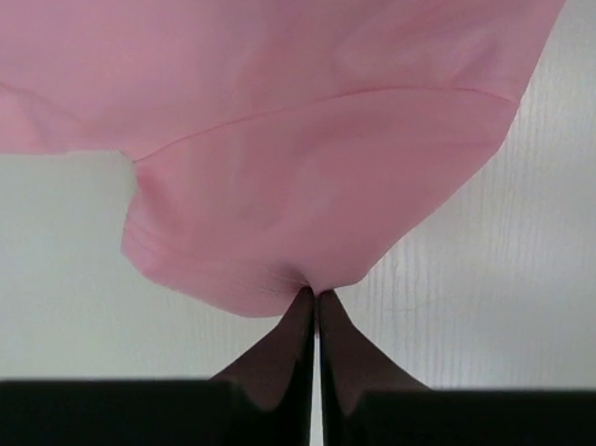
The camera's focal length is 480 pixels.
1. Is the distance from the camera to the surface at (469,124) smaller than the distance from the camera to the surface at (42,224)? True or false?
True.
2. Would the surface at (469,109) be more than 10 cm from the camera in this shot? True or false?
True.
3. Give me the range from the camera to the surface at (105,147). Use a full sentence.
From where the picture was taken, the surface at (105,147) is about 23.8 cm away.
